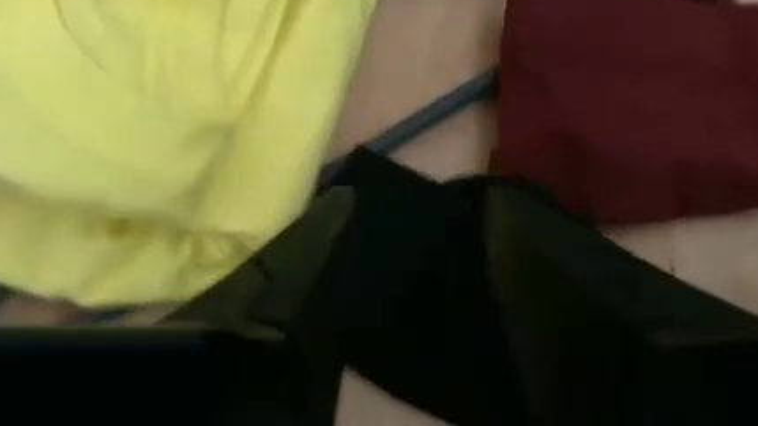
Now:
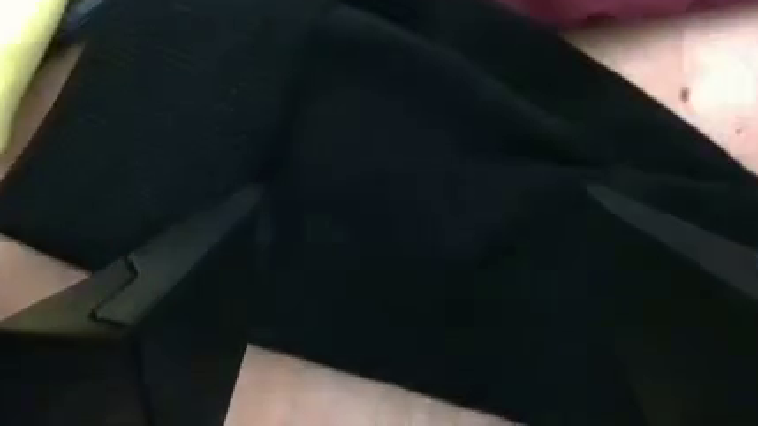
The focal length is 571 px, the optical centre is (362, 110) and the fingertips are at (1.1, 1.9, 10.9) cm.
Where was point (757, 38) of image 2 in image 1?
[723, 239]
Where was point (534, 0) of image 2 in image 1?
[577, 204]
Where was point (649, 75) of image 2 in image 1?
[650, 256]
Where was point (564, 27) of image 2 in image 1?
[596, 221]
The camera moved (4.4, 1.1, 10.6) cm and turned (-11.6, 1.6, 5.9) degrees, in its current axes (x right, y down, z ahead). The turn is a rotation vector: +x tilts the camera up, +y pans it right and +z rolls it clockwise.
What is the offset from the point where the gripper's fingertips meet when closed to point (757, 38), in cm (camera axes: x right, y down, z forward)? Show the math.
Match in image 1: (723, 239)
Lens distortion: small
With the camera's turn undone = (723, 239) rotated by (11.6, -1.6, -5.9) degrees = (700, 85)
Disparity in x = 700 - 757 = -57 px
Pixels from centre = 700 - 362 = 338 px
Depth = (focal length * move right - pixels from centre * move ahead) / disparity = (571 * 4.4 - 338 * 10.6) / (-57) = (2512.4 - 3582.8) / (-57) = -1070.4 / (-57) = 18.8 cm
Right of the camera ≈ 13.2 cm
Down from the camera ≈ -2.4 cm
Offset = (right, down, depth) - fingertips = (13.2, -2.4, 18.8) - (1.1, 1.9, 10.9) = (12.1, -4.3, 7.9) cm
Is that point where the fingertips would close? no
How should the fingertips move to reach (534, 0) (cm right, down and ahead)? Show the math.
Match in image 1: (577, 204)
Lens distortion: small
With the camera's turn undone = (577, 204) rotated by (11.6, -1.6, -5.9) degrees = (560, 66)
Disparity in y = 66 - 0 = 66 px
Pixels from centre = 66 - 110 = -44 px
Depth = (focal length * move down - pixels from centre * move ahead) / disparity = (571 * 1.1 - (-44) * 10.6) / 66 = (628.1 - (-466.4)) / 66 = 1094.5 / 66 = 16.6 cm
Right of the camera = (x - centre x) * depth / focal length = (534 - 362) * 16.6 / 571 = 5.0 cm
Down from the camera = (y - centre y) * depth / focal length = (0 - 110) * 16.6 / 571 = -3.2 cm
Offset = (right, down, depth) - fingertips = (5.0, -3.2, 16.6) - (1.1, 1.9, 10.9) = (3.9, -5.1, 5.7) cm
Is that point where the fingertips would close? no
